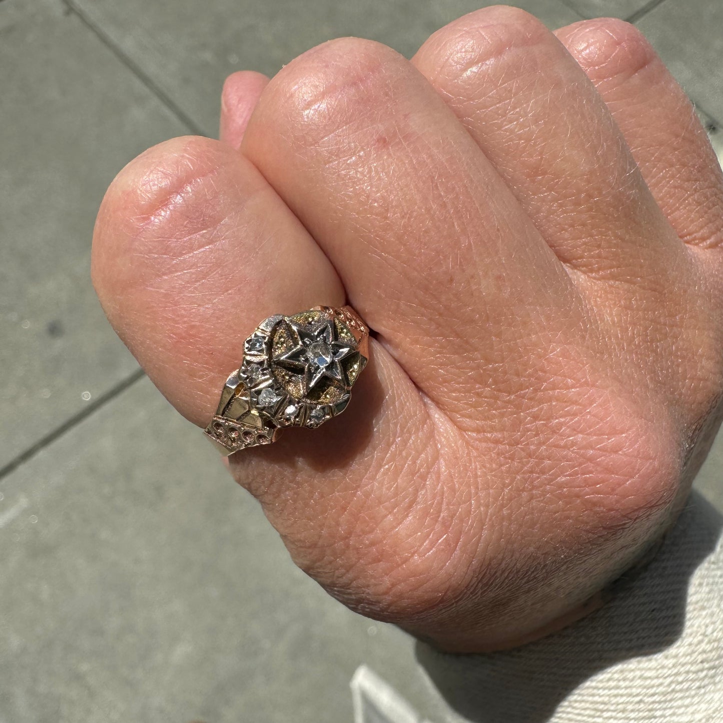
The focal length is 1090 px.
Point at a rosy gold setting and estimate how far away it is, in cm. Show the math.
Location: (290, 376)
Edges: (213, 441), (359, 318)
Apparent size = sqrt((359 - 213)**2 + (441 - 318)**2) = 191 px
Real size ~ 1.9 cm
Distance from the camera = focal length * real size / apparent size = 1090 * 1.9 / 191 = 10.8 cm
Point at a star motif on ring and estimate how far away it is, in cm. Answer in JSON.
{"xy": [316, 354], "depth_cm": 11.0}
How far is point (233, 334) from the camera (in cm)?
11.1
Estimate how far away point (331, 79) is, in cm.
11.3
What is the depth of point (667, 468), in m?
0.121
